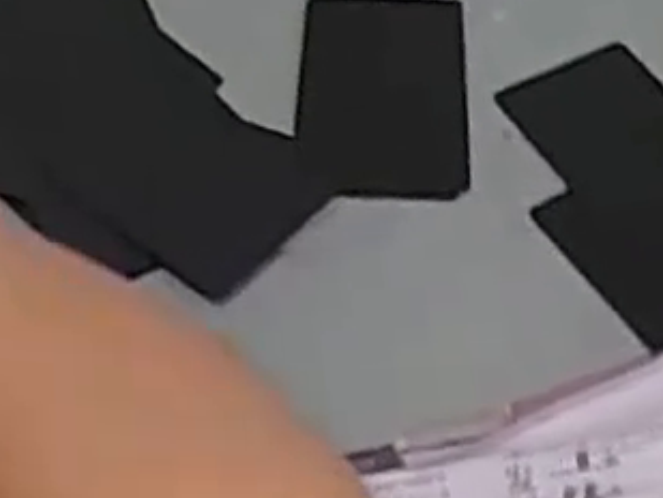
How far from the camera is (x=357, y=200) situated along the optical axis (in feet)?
1.504

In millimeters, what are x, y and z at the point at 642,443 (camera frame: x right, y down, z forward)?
(79, 50, 379)

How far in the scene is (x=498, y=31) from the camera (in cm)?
50.0

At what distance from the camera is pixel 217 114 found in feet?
1.567

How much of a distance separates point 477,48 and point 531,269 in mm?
87

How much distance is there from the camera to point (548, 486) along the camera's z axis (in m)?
0.372

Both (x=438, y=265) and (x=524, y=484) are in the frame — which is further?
(x=438, y=265)

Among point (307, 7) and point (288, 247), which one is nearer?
point (288, 247)

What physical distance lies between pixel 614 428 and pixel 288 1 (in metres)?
0.198

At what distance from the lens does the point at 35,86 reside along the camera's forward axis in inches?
19.18

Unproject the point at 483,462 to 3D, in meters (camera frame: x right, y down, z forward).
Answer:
(0.038, 0.053, 0.376)

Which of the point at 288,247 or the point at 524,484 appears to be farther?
the point at 288,247

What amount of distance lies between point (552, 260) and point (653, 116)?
0.220ft

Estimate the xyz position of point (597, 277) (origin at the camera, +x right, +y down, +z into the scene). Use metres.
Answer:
(0.081, 0.009, 0.451)

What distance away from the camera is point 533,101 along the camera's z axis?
1.591 ft

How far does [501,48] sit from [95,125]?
0.134 m

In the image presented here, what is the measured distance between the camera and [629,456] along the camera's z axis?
1.236ft

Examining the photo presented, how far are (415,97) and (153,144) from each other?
84 mm

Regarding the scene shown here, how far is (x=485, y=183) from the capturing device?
0.462 meters

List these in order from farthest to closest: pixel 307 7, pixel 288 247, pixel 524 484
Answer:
pixel 307 7 → pixel 288 247 → pixel 524 484

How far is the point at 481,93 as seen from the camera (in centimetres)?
48.2

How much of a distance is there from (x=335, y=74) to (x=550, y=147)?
0.243 feet

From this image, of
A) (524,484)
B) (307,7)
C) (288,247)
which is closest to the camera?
(524,484)
